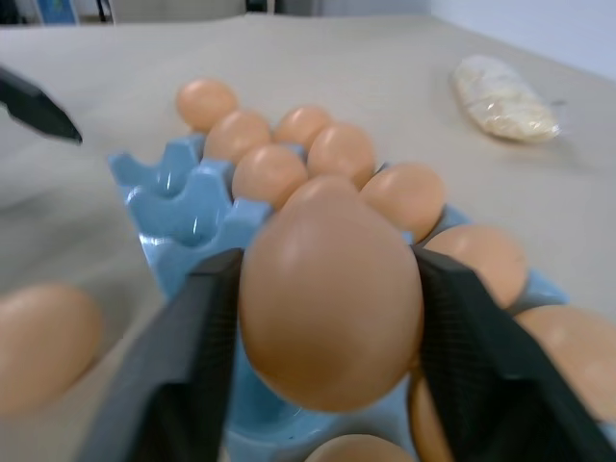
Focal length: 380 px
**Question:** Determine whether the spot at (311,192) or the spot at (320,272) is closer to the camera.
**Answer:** That would be the spot at (320,272).

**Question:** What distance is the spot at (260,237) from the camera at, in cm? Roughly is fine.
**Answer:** Depth: 9cm.

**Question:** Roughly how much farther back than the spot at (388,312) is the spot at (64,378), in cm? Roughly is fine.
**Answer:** Around 6cm deeper.

